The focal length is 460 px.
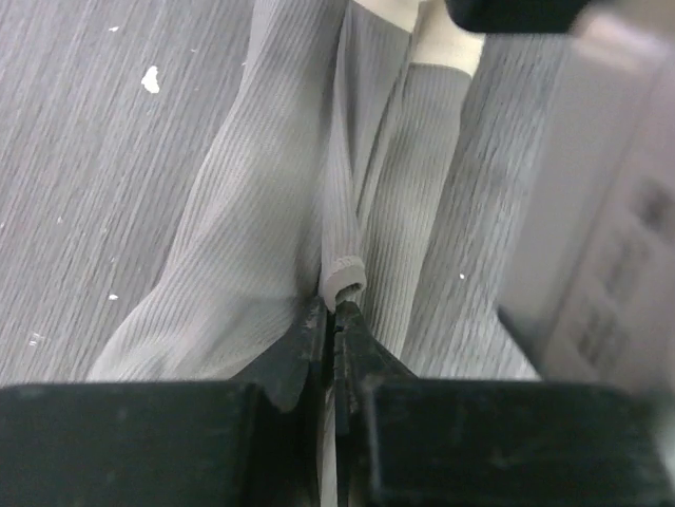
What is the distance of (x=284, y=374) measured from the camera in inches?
3.33

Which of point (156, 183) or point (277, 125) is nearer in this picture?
point (277, 125)

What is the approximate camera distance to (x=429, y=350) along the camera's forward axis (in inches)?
6.00

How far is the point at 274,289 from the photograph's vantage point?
0.461 feet

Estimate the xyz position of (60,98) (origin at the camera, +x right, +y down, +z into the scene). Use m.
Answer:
(-0.108, -0.060, 0.175)

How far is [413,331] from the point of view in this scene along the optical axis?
15.4cm

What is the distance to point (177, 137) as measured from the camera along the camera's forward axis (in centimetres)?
16.9

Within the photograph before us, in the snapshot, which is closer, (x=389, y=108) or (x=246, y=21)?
(x=389, y=108)

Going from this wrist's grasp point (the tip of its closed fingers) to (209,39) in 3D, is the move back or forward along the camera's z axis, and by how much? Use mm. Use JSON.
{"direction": "forward", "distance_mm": 23}

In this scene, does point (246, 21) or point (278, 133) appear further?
point (246, 21)

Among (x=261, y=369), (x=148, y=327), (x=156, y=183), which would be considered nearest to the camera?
(x=261, y=369)

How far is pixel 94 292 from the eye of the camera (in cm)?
16.5

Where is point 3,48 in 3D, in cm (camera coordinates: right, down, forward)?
(-13.3, -8.2, 18.0)

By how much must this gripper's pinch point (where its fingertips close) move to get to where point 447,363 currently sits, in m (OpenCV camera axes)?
(0.040, 0.018, 0.002)

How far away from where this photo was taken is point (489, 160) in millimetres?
158

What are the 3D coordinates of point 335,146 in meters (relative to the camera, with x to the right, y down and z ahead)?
(0.000, -0.034, 0.145)

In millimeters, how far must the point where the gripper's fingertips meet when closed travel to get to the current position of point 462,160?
70

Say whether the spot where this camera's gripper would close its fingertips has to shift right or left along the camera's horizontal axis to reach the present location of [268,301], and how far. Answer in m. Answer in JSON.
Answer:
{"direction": "left", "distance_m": 0.018}

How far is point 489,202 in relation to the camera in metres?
0.156

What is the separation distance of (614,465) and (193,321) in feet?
0.397

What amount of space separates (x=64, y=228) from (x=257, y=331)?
9.0cm

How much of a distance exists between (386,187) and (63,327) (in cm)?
12.7

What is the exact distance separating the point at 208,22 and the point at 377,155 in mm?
87

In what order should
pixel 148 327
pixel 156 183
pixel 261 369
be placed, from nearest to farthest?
1. pixel 261 369
2. pixel 148 327
3. pixel 156 183

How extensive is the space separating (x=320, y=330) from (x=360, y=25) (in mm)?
100

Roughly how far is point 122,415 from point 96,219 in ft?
0.515

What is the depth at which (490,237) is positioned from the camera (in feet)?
0.508
